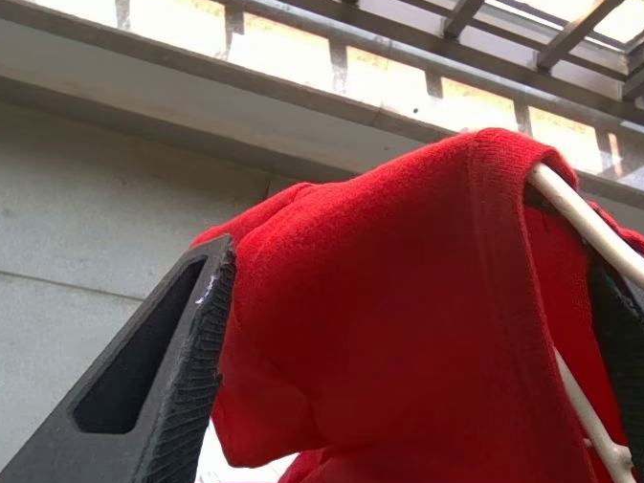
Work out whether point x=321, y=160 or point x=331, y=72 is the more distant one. point x=321, y=160
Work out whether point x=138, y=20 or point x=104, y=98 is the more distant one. point x=104, y=98
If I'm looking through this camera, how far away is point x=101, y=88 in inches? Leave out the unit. 30.5
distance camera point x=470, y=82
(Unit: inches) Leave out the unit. 31.8
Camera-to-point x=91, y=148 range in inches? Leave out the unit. 34.3
